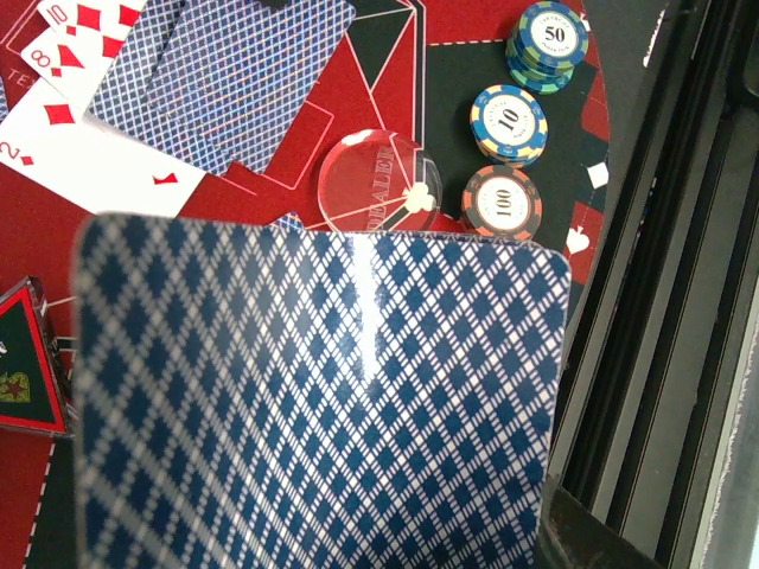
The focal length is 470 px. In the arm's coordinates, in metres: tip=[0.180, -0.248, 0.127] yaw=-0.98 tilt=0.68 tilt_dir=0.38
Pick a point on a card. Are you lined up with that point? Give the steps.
Card: pixel (88, 162)
Going straight down, the gripper lands at: (384, 448)
Offset right in the picture ≈ -0.118 m
Offset up in the picture ≈ 0.110 m
Picture right, in the arm's axes = (cos(yaw), sin(yaw)) = (cos(-0.98), sin(-0.98)) = (0.557, -0.830)
Picture up, in the arm's axes = (-sin(yaw), cos(yaw)) = (0.830, 0.557)
Move = offset right × picture right + offset up × picture up = -0.118 × (0.557, -0.830) + 0.110 × (0.830, 0.557) = (0.026, 0.159) m
Target = tip + move = (0.180, -0.248) + (0.026, 0.159) = (0.206, -0.089) m
Length of the move = √(0.026² + 0.159²) = 0.161 m
Lined up (within 0.02 m)? 0.161 ≥ 0.02, so no
